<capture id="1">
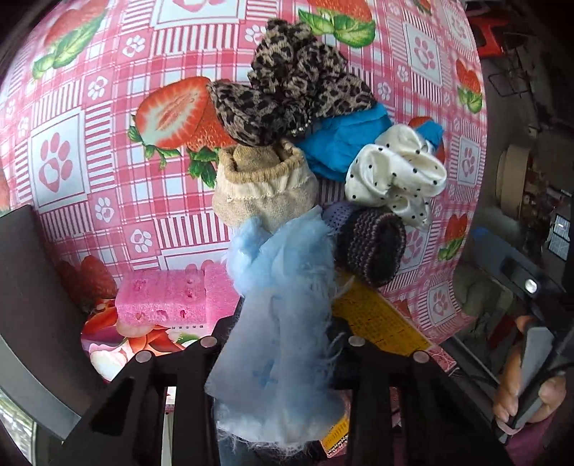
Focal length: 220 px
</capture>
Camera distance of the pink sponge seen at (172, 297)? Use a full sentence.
The camera's distance to the pink sponge seen at (172, 297) comes out to 14.1 cm.
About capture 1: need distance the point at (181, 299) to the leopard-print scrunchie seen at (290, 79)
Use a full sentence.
In the real scene, the point at (181, 299) and the leopard-print scrunchie seen at (290, 79) are separated by 15.9 cm, point to point.
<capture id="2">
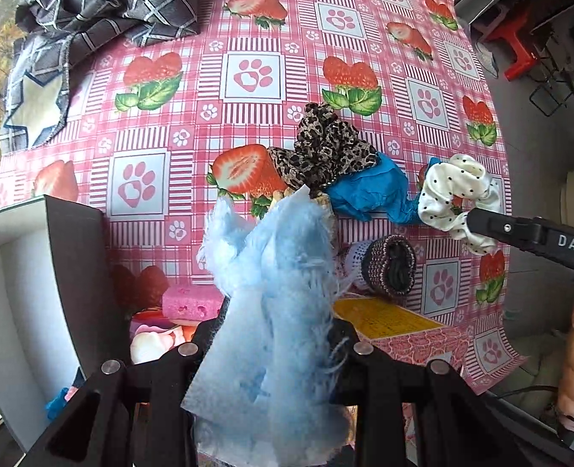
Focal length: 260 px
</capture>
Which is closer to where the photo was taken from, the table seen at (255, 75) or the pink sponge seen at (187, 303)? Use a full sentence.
The nearer to the camera, of the table seen at (255, 75) and the pink sponge seen at (187, 303), is the pink sponge.
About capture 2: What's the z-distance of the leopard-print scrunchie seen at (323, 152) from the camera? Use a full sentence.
The leopard-print scrunchie seen at (323, 152) appears at a camera distance of 23.5 cm.
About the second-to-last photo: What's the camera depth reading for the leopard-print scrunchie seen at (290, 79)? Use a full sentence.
The leopard-print scrunchie seen at (290, 79) lies at roughly 10.2 cm from the camera.
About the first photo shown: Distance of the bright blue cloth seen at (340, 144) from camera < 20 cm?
Yes.
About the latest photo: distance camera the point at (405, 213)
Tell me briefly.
The scene depth at the point at (405, 213) is 25.9 cm.
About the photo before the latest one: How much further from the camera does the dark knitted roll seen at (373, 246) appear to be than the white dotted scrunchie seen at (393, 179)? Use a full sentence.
The difference in camera distance, the dark knitted roll seen at (373, 246) minus the white dotted scrunchie seen at (393, 179), is 3.2 cm.
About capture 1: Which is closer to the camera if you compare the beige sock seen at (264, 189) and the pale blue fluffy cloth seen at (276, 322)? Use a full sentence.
Between the beige sock seen at (264, 189) and the pale blue fluffy cloth seen at (276, 322), the one more in the foreground is the pale blue fluffy cloth.
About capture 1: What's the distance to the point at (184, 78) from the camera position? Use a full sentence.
The range from the camera to the point at (184, 78) is 11.1 cm.
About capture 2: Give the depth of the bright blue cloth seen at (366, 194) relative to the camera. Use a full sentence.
The range from the camera to the bright blue cloth seen at (366, 194) is 25.1 cm.
